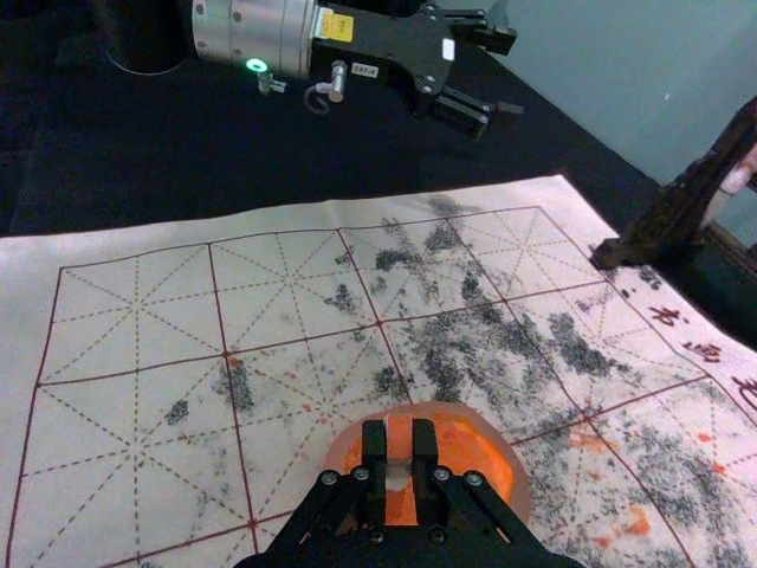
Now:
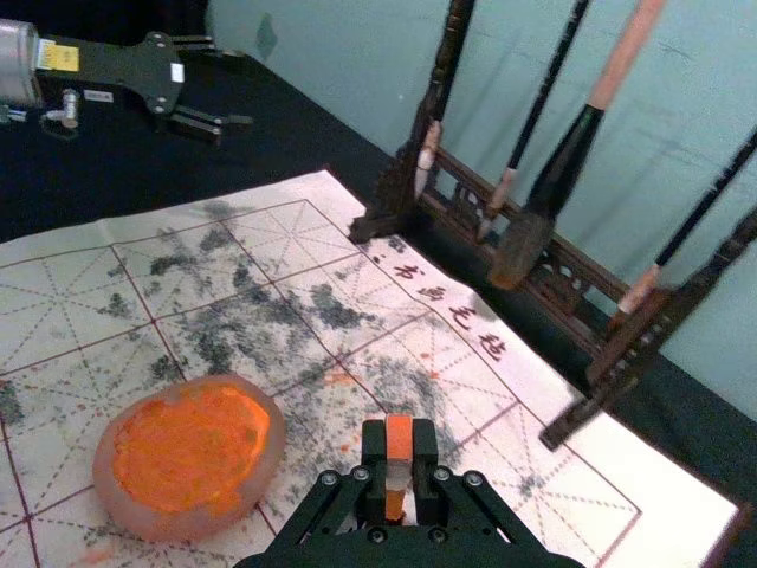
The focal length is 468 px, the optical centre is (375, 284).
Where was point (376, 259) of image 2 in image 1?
[625, 293]
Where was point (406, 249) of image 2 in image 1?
[662, 285]
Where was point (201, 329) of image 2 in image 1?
[428, 343]
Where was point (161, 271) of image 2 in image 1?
[386, 266]
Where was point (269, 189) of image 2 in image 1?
[497, 190]
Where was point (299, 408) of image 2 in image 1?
[540, 469]
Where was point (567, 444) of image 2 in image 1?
out of view
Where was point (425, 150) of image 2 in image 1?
[740, 169]
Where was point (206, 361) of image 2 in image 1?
[433, 383]
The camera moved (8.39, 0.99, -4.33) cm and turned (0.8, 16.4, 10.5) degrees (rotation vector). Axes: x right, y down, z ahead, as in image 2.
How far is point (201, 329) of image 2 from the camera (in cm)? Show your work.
In image 1: (428, 343)
Lens distortion: small
Without the rotation = (428, 343) rotated by (-0.8, -16.4, -10.5) degrees = (304, 352)
Disparity in x = 304 − 201 = 103 px
Pixels from centre = 304 − 375 = -71 px
Depth = (focal length × move right − pixels from centre × move ahead) ÷ disparity = (468 × 8.39 − (-71) × (-4.33)) ÷ 103 = (3926.52 − 307.43) ÷ 103 = 3619.09 ÷ 103 = 35.1 cm
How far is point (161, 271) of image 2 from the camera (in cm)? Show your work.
In image 1: (386, 266)
Lens distortion: small
Without the rotation = (386, 266) rotated by (-0.8, -16.4, -10.5) degrees = (247, 283)
Disparity in x = 247 − 161 = 86 px
Pixels from centre = 247 − 375 = -128 px
Depth = (focal length × move right − pixels from centre × move ahead) ÷ disparity = (468 × 8.39 − (-128) × (-4.33)) ÷ 86 = (3926.52 − 554.24) ÷ 86 = 3372.28 ÷ 86 = 39.2 cm
